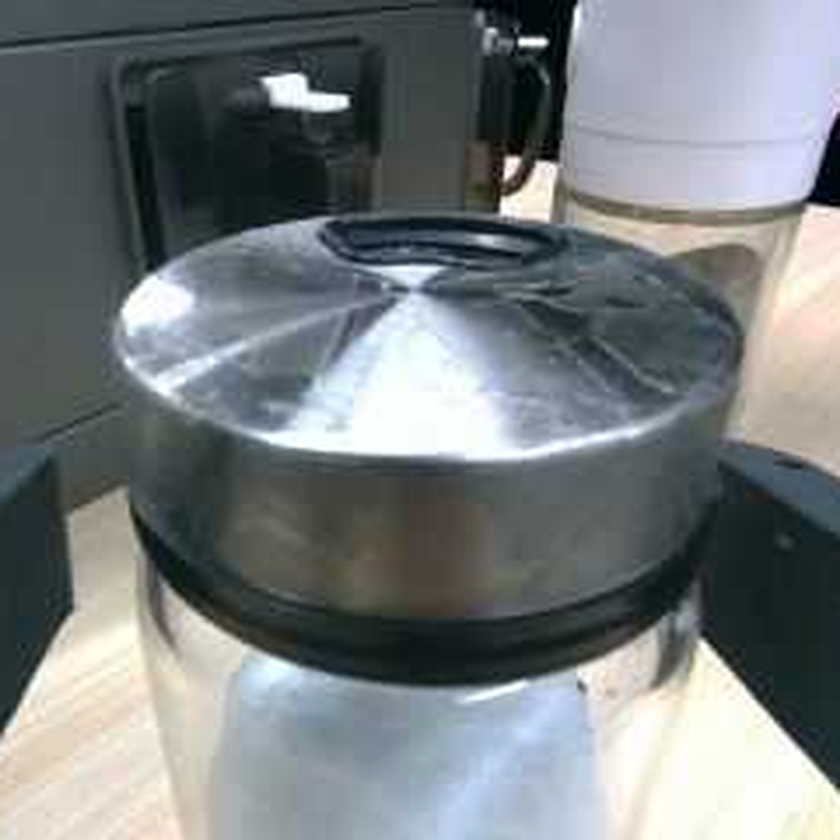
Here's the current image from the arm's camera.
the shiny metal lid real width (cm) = 4.8
